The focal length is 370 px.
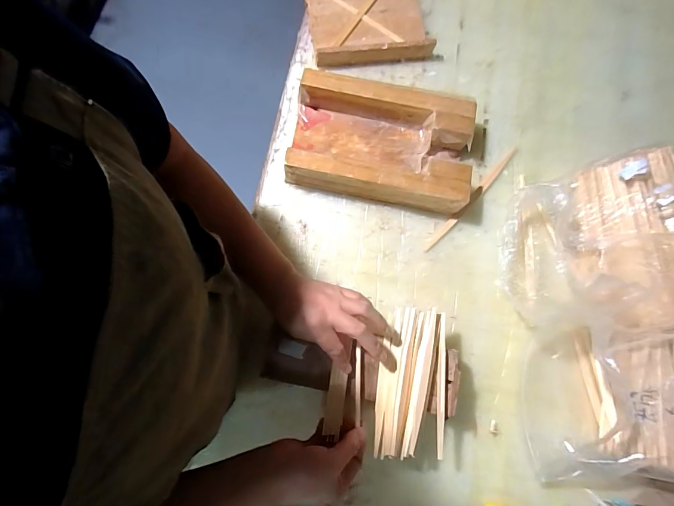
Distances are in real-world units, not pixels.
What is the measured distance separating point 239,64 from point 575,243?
187.5cm

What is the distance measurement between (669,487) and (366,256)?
510 mm

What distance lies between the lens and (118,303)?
20.2 cm

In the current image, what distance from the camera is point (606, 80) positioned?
26.58 inches

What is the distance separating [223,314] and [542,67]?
690 millimetres

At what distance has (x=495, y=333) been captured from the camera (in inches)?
22.19

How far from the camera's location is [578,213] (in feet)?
1.880

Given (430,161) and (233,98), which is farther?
(233,98)

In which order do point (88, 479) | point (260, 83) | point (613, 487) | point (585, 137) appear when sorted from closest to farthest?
point (88, 479)
point (613, 487)
point (585, 137)
point (260, 83)

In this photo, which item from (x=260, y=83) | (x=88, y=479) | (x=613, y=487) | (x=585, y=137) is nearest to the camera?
(x=88, y=479)

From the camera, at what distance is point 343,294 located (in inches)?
17.40

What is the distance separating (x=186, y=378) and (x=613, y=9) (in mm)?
916

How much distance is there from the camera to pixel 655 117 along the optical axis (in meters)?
0.662

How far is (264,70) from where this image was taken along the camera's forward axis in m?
1.904

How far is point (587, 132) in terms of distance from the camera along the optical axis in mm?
657

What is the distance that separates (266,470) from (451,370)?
256mm

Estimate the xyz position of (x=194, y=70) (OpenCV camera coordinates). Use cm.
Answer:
(-78.9, -100.6, 199.4)

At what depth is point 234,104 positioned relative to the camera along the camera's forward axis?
2.042 metres

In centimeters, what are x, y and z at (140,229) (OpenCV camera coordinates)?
(-12.0, -1.4, 21.7)

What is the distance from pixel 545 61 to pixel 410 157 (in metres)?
0.317

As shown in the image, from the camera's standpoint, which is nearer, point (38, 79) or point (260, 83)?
point (38, 79)

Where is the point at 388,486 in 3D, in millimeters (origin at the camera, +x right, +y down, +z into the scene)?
(68, 318, 504)

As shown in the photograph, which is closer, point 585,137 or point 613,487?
point 613,487
